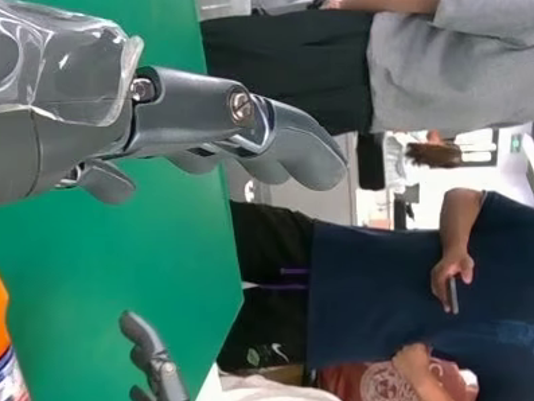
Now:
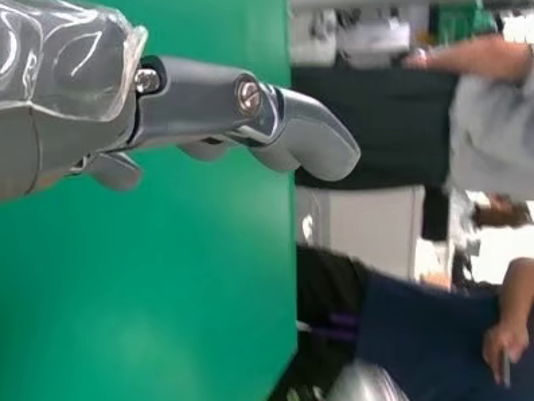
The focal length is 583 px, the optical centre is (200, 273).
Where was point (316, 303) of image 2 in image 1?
[265, 260]
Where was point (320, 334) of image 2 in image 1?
[270, 289]
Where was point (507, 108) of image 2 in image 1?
[422, 41]
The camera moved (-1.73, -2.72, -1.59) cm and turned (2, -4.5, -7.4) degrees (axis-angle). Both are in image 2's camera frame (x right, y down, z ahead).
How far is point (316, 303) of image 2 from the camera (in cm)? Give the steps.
In image 1: (265, 260)
Lens distortion: small
With the camera's turn undone = (265, 260) rotated by (-2, 4.5, 7.4) degrees = (312, 292)
Disparity in y = 292 - 303 = -11 px
Pixels from centre = 292 - 273 = 19 px
Depth = (focal length * move down - pixels from centre * move ahead) / disparity = (583 * (-2.72) - 19 * (-1.59)) / (-11) = (-1585.76 - (-30.21)) / (-11) = -1555.55 / (-11) = 141.4 cm
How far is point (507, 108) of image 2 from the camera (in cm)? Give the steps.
In image 1: (422, 41)
Lens distortion: small
With the camera's turn undone = (422, 41) rotated by (-2, 4.5, 7.4) degrees = (501, 90)
Disparity in y = 90 - 108 = -18 px
Pixels from centre = 90 - 273 = -183 px
Depth = (focal length * move down - pixels from centre * move ahead) / disparity = (583 * (-2.72) - (-183) * (-1.59)) / (-18) = (-1585.76 - 290.97) / (-18) = -1876.73 / (-18) = 104.3 cm
